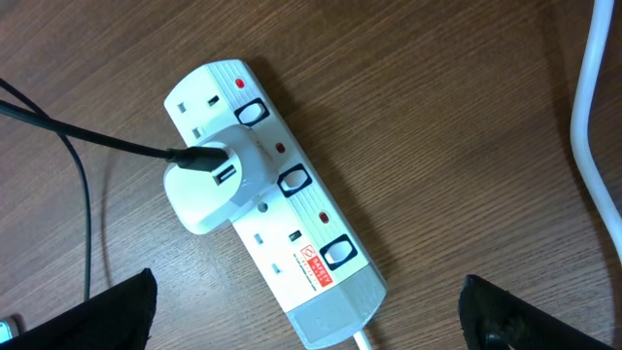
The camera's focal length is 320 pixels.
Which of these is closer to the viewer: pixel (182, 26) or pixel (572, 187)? pixel (572, 187)
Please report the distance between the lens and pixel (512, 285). 7.7 inches
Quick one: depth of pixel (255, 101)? 8.5 inches
